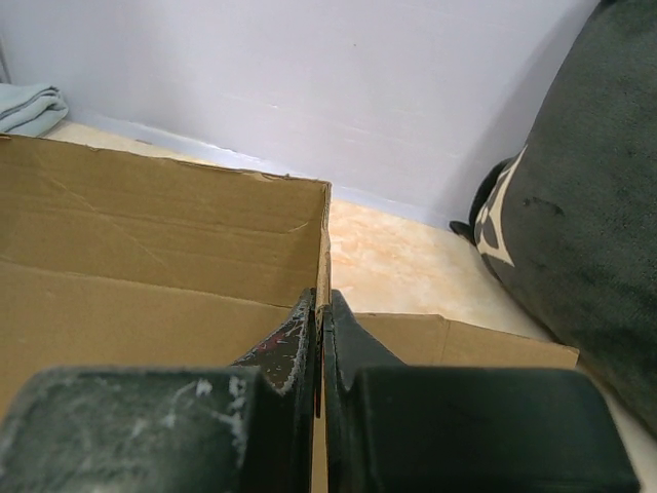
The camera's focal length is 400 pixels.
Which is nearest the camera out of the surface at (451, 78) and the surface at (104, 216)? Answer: the surface at (104, 216)
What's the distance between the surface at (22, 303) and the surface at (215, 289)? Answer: around 3.5 inches
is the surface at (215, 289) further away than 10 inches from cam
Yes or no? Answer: no
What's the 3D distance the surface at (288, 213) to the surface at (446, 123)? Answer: around 15.6 inches
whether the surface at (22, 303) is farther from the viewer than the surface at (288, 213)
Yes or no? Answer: yes
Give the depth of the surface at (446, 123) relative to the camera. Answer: around 19.3 inches
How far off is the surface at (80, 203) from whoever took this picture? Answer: around 6.4 inches
